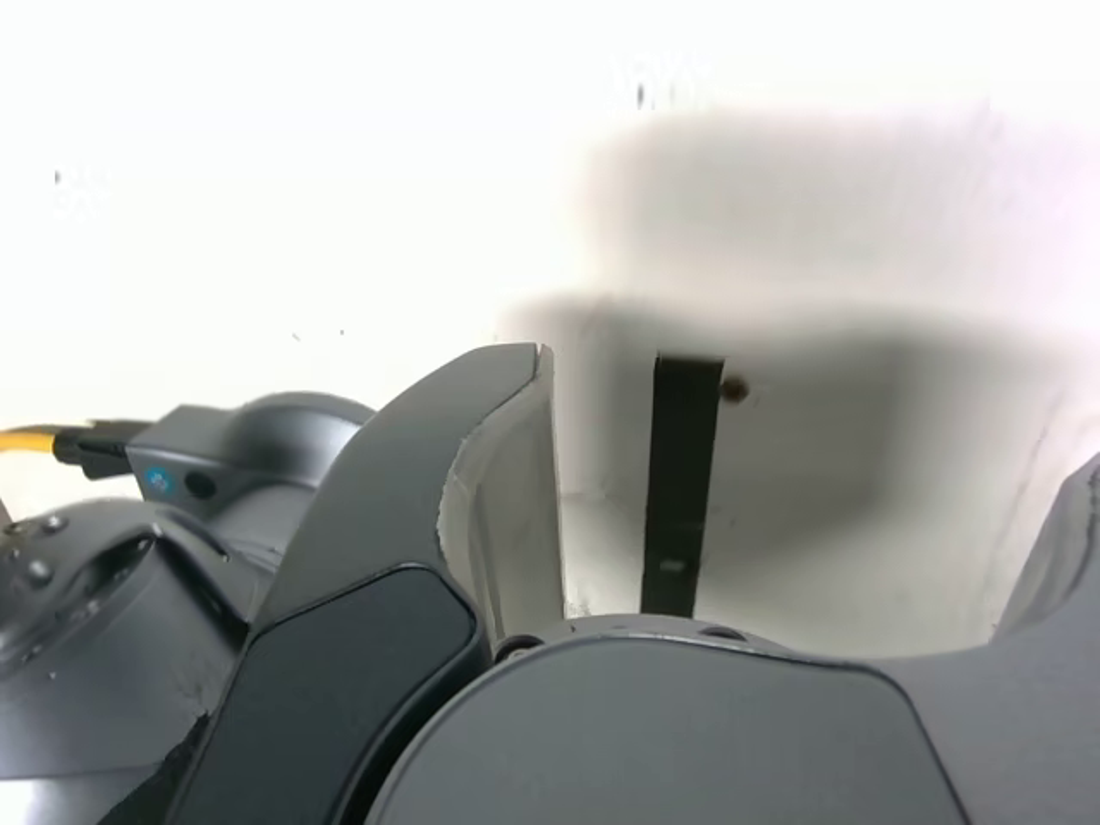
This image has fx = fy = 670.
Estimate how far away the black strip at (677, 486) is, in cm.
22.3
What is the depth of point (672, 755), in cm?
5.1
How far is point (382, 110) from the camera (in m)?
0.18
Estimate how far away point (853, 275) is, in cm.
17.9
